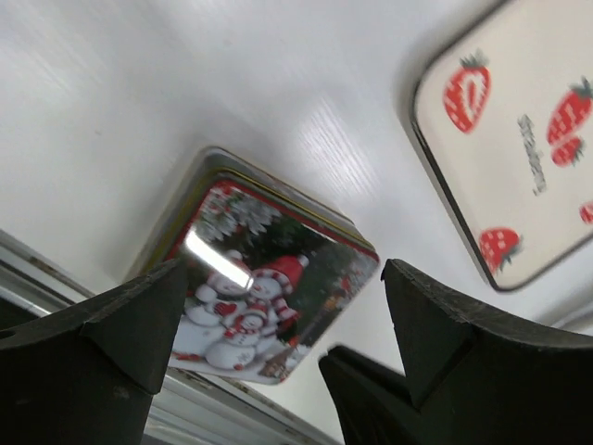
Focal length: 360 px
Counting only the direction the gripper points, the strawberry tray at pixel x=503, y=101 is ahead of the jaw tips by 21.5 cm.
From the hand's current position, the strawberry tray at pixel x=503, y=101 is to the right.
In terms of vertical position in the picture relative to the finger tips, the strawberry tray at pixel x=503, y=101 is further up.
